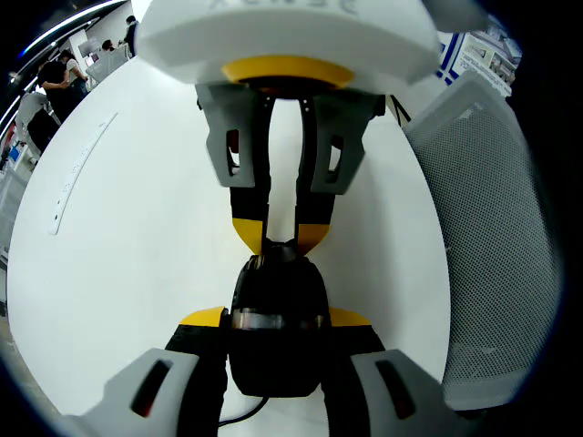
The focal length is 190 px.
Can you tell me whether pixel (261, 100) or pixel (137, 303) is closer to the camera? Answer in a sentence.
Pixel (261, 100) is nearer.
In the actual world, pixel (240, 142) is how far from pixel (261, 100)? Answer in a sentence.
That's roughly 24 millimetres.
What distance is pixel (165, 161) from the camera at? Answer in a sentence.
The camera is 192 millimetres from pixel (165, 161).
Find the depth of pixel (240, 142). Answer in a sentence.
I'd say 89 millimetres.
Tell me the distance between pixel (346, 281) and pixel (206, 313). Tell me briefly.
Approximately 113 millimetres.
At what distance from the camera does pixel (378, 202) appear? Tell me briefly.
Looks like 186 millimetres.
